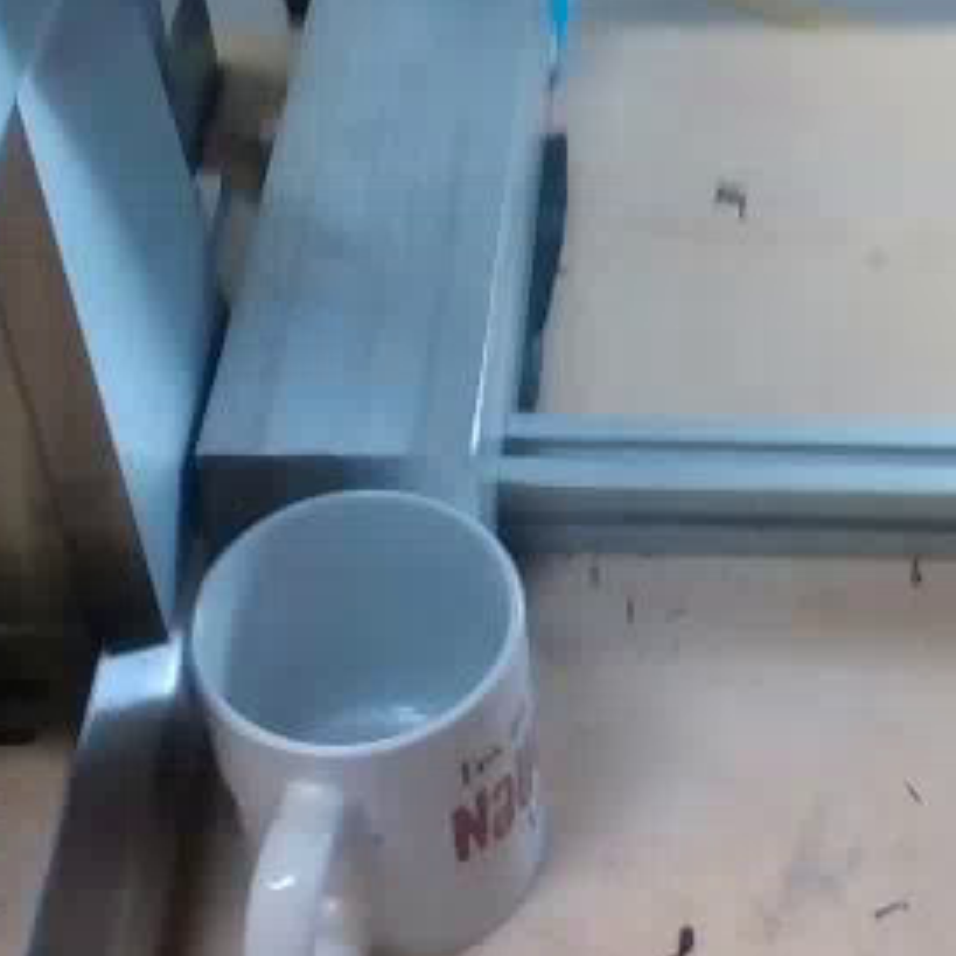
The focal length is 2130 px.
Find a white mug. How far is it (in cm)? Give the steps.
Position in the image: (358, 625)
Edge pixels: (231, 791), (535, 741)
Size in pixels = √((535 − 231)² + (791 − 741)²) = 308 px
True size ≈ 7.4 cm
Distance = focal length × true size / size in pixels = 2130 × 7.4 / 308 = 51.2 cm
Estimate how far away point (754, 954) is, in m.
0.549
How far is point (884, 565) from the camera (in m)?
0.639
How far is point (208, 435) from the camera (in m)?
0.584
